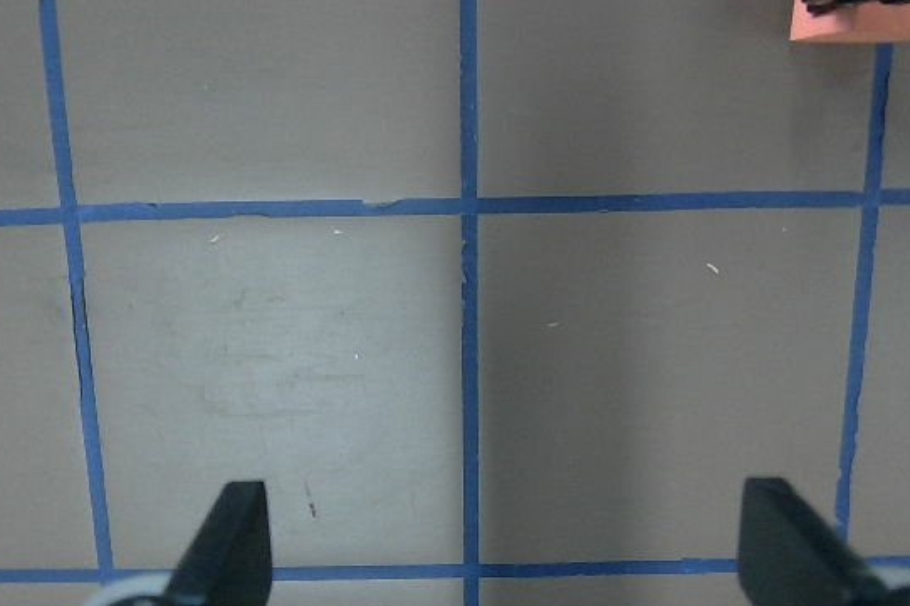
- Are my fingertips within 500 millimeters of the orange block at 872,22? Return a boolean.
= true
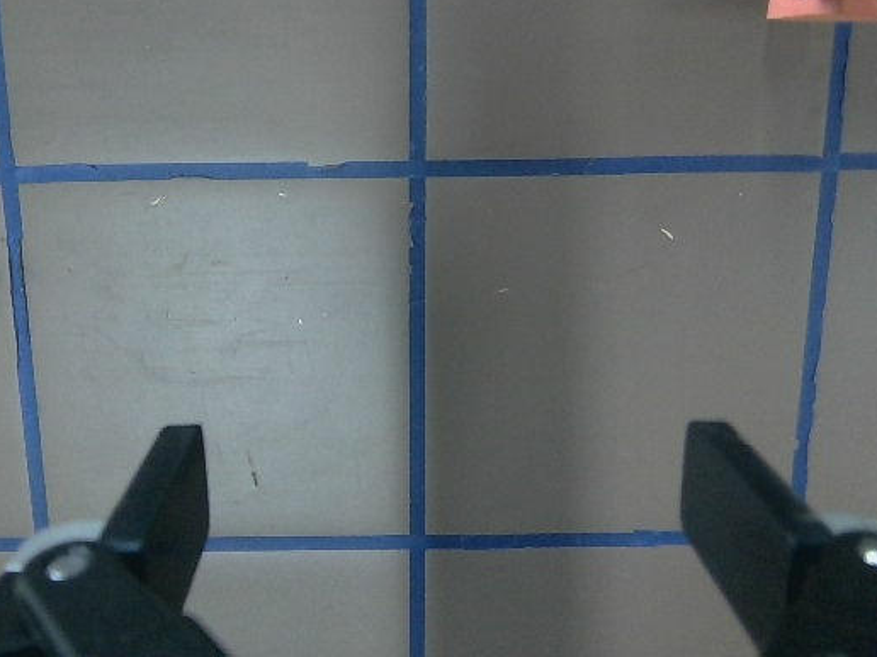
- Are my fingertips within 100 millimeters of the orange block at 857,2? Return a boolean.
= false
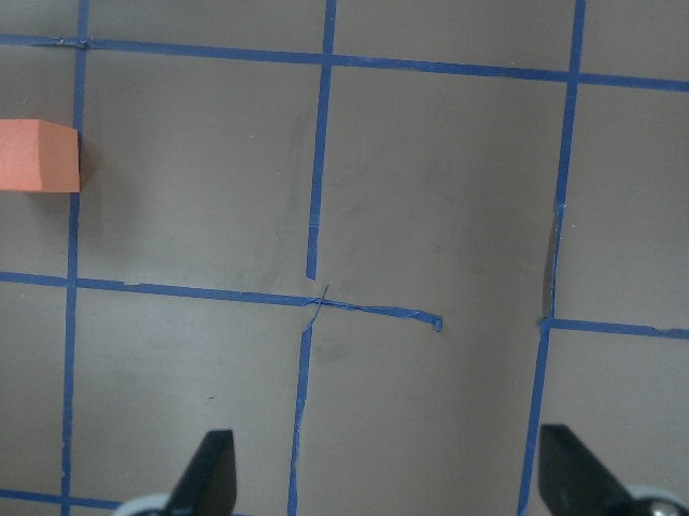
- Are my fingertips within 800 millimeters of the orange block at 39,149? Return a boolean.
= true
